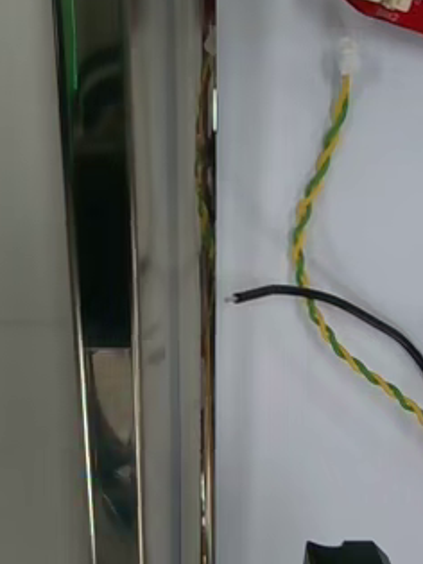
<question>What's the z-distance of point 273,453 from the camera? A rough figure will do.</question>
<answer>17 cm</answer>
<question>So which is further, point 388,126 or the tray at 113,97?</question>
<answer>point 388,126</answer>
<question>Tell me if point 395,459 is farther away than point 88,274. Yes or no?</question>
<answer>yes</answer>
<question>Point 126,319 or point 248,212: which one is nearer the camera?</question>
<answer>point 126,319</answer>
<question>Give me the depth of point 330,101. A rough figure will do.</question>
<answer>14 cm</answer>
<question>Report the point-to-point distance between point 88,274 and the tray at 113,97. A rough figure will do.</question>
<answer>3 cm</answer>
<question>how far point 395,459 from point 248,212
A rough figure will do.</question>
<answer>7 cm</answer>
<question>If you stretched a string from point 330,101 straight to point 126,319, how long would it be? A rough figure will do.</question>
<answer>6 cm</answer>
